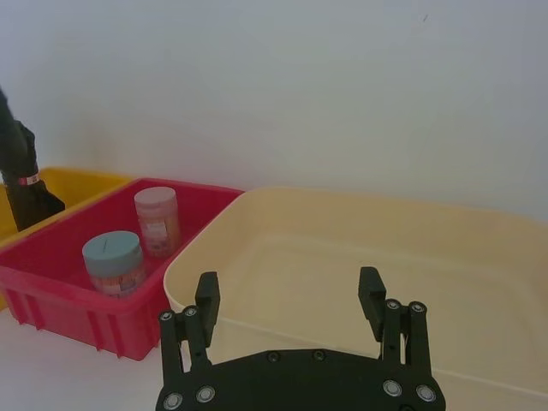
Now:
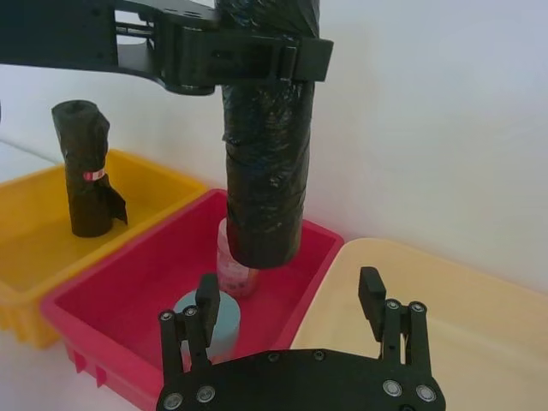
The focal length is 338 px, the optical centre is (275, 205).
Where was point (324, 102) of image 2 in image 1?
[206, 87]
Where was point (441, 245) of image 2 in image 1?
[325, 183]
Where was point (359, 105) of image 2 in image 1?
[231, 84]
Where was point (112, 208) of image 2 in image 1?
[50, 206]
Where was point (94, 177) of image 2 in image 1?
[29, 182]
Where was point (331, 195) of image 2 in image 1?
[233, 163]
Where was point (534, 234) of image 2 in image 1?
[385, 155]
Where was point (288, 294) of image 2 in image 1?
hidden
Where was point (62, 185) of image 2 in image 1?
[5, 199]
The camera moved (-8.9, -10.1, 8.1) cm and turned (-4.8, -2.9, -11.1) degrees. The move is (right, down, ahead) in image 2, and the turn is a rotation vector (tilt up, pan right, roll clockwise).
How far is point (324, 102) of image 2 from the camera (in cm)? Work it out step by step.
Same point in image 1: (206, 87)
Lens distortion: small
Without the rotation = (206, 87) rotated by (4.8, 2.9, 11.1) degrees = (249, 45)
Parallax in x = 249 - 324 = -75 px
Pixels from centre = 249 - 275 = -26 px
Depth = (focal length * move right - pixels from centre * move ahead) / parallax = (338 * (-8.9) - (-26) * 8.1) / (-75) = (-3008.2 - (-210.6)) / (-75) = -2797.6 / (-75) = 37.3 cm
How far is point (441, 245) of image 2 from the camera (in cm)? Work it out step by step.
Same point in image 1: (325, 183)
Lens distortion: small
Without the rotation = (325, 183) rotated by (4.8, 2.9, 11.1) degrees = (349, 166)
Parallax in x = 349 - 441 = -92 px
Pixels from centre = 349 - 275 = 74 px
Depth = (focal length * move right - pixels from centre * move ahead) / parallax = (338 * (-8.9) - 74 * 8.1) / (-92) = (-3008.2 - 599.4) / (-92) = -3607.6 / (-92) = 39.2 cm
